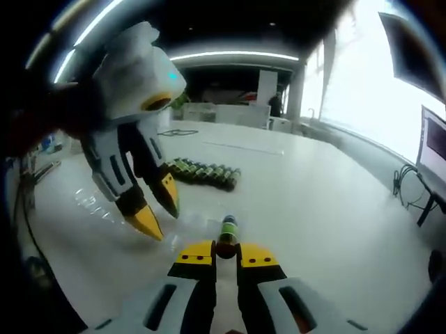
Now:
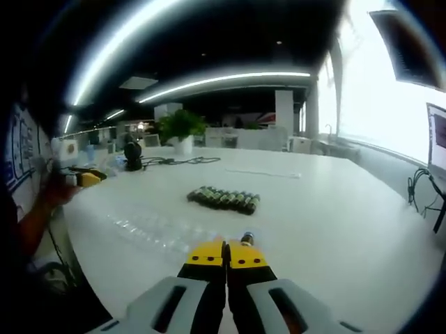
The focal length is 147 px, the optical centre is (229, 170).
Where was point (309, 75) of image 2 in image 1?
[297, 59]
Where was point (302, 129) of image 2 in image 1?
[283, 111]
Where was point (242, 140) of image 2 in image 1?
[221, 116]
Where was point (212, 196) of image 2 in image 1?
[187, 169]
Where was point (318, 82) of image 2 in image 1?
[305, 67]
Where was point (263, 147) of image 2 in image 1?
[242, 124]
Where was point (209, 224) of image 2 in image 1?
[183, 201]
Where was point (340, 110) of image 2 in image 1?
[325, 97]
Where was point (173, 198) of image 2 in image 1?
hidden
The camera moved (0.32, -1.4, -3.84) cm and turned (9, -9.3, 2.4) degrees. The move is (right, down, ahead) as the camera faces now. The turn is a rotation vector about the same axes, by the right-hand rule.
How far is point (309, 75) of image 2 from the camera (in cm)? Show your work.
Same point in image 1: (297, 59)
Lens distortion: too large to triangulate
Depth by eye ≈ 309.2 cm
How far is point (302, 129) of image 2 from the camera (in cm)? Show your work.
Same point in image 1: (283, 111)
Lens distortion: too large to triangulate
Depth by eye ≈ 459.5 cm
